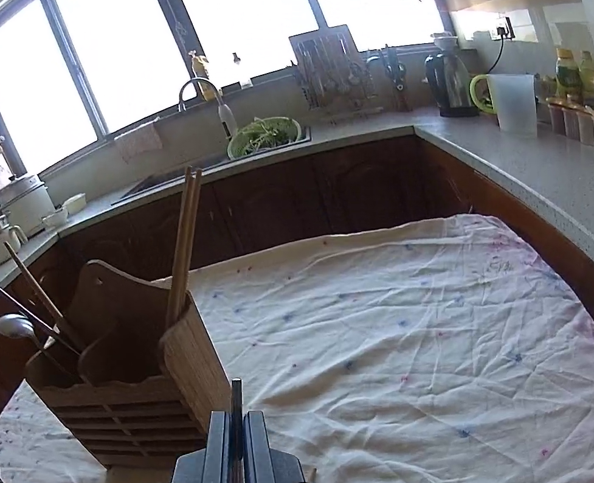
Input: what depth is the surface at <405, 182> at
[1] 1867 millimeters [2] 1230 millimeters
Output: 2
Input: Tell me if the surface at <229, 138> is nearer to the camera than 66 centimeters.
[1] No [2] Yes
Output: 1
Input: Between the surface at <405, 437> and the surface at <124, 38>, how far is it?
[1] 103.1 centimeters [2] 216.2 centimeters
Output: 2
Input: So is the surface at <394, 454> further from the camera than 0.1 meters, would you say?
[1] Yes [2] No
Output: 1
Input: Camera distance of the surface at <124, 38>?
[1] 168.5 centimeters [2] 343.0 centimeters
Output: 1
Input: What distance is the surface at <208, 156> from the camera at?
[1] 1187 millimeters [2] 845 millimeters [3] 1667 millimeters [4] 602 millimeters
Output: 3
